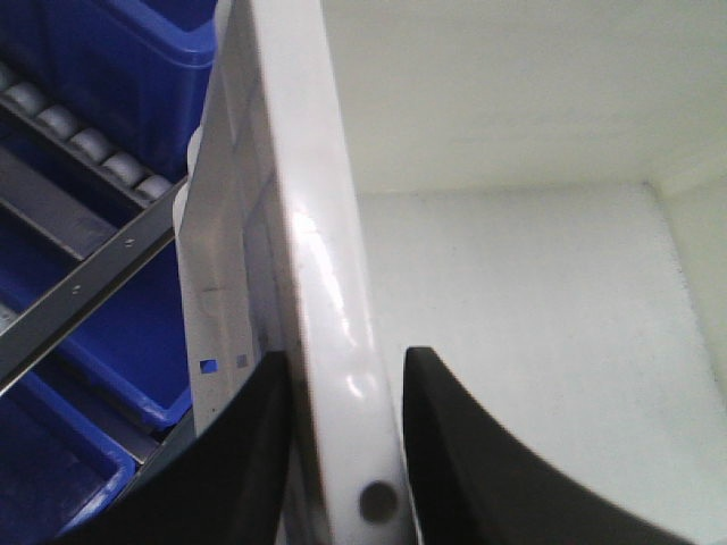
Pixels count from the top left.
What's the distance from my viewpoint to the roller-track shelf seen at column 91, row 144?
It's about 49.3 cm away.
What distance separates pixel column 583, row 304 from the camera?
Around 38.9 cm.
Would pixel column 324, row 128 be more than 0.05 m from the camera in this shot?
yes
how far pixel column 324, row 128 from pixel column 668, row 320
About 39.2 cm.
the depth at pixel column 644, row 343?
Depth: 39.9 cm.
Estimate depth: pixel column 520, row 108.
Approximately 28.8 cm.
